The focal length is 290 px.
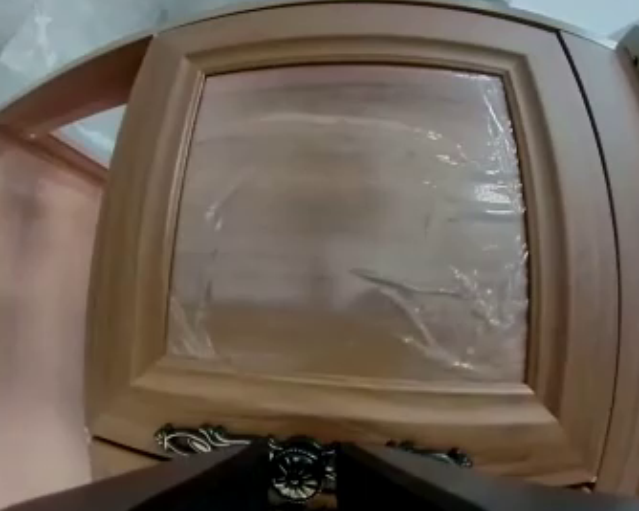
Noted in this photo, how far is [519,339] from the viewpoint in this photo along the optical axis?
0.375 feet

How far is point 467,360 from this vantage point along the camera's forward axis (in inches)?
4.45

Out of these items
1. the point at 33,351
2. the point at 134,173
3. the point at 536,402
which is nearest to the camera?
the point at 536,402

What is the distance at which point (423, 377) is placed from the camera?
12.1cm

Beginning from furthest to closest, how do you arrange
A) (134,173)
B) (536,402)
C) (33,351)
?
(33,351), (134,173), (536,402)

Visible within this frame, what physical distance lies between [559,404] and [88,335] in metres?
0.242

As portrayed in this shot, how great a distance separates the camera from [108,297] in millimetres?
134

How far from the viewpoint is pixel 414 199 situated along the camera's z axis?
135 mm

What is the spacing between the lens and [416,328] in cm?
11.9

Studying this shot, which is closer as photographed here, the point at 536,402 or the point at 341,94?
the point at 536,402

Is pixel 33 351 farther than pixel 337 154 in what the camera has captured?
Yes

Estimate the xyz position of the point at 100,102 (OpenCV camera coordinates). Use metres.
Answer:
(-0.204, -0.157, 0.229)

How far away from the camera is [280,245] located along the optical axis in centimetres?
13.5

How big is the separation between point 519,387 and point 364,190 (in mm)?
121

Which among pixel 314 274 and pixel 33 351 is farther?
pixel 33 351

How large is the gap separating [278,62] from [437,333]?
0.175m

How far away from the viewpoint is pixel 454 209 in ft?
0.434

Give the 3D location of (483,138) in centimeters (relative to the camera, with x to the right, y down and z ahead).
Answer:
(8.5, -6.3, 14.1)

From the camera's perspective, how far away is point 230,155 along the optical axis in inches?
5.98

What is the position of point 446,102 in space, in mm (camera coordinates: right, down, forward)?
(69, -85, 148)

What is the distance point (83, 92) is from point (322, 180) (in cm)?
26.1

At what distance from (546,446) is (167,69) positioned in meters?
0.309

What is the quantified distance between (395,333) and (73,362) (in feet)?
1.487
